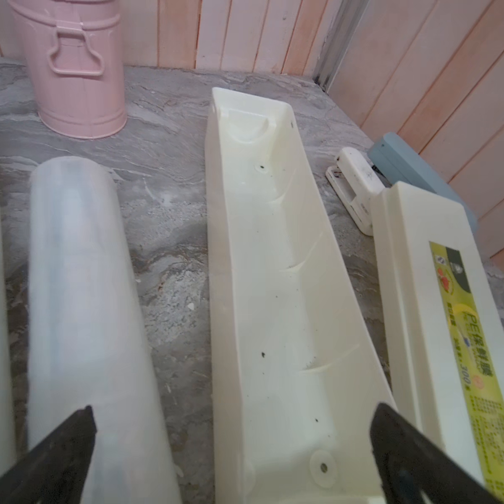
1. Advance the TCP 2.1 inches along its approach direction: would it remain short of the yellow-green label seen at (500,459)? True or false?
False.
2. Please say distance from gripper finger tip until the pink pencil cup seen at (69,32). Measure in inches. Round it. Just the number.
11
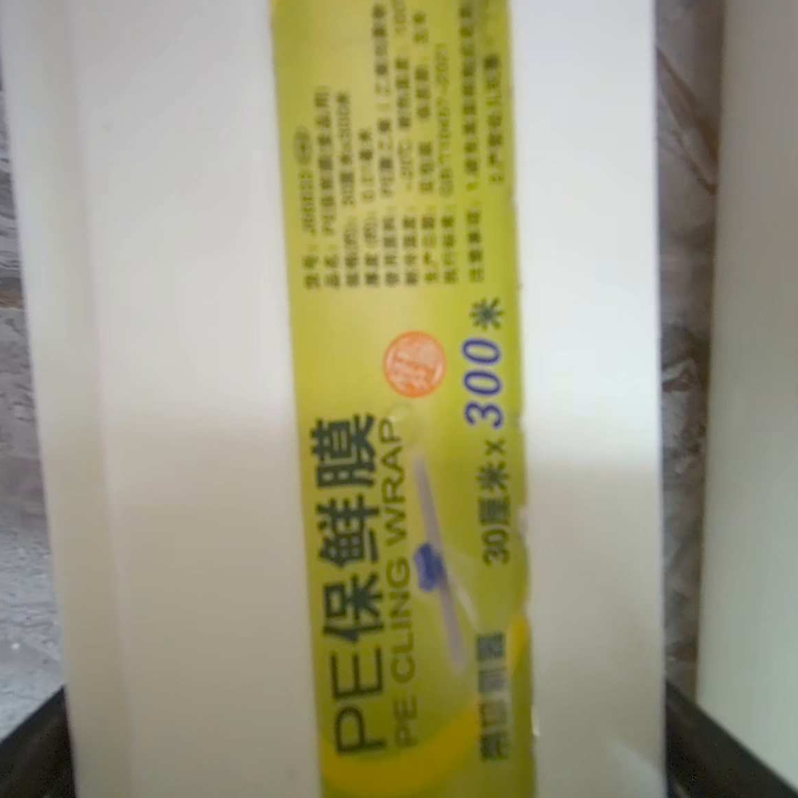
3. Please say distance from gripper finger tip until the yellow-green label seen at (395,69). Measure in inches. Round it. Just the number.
4
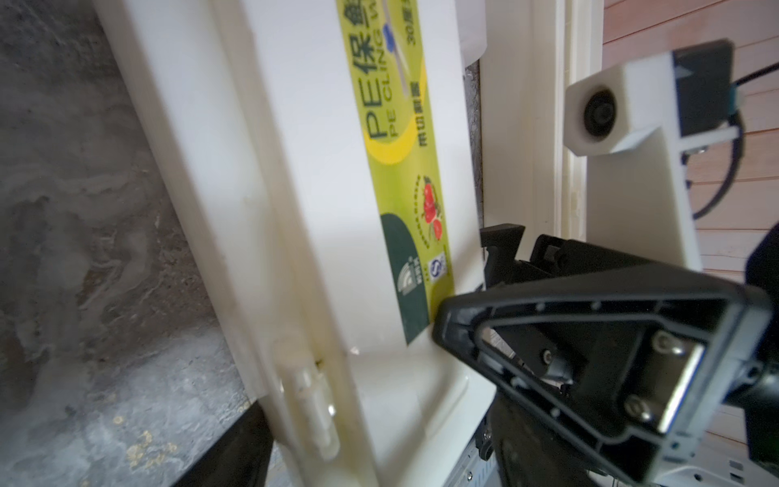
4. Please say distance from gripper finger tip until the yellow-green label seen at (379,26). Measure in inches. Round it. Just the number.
4
